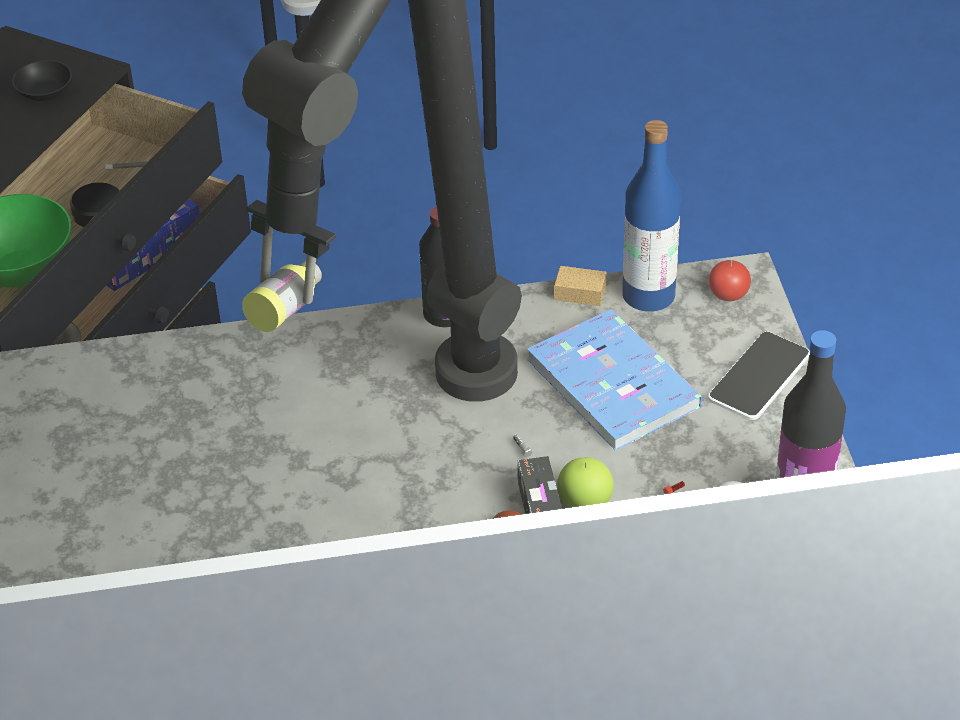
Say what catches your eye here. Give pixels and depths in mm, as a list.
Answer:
- box (580, 285): 2958 mm

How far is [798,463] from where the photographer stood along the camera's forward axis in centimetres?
258.0

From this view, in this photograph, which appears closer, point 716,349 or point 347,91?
point 347,91

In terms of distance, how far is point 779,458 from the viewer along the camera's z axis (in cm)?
261.4

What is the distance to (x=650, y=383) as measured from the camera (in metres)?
2.825

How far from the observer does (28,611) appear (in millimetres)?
2032

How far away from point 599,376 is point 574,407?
0.056 meters

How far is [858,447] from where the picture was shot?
379.1cm

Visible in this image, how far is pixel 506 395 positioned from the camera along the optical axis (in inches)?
112.04

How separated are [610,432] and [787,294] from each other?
55.69 inches

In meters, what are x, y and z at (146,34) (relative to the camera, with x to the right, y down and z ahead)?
(-0.764, -0.745, 4.767)

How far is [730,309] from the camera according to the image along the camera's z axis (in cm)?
295.9

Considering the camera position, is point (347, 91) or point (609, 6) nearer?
point (347, 91)

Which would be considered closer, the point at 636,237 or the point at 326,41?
the point at 326,41

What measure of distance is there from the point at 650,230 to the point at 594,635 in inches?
31.75

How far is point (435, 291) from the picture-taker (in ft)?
9.051

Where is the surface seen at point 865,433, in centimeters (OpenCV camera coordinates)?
(70.7, 13.5, 381.5)

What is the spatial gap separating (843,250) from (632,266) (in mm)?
1368
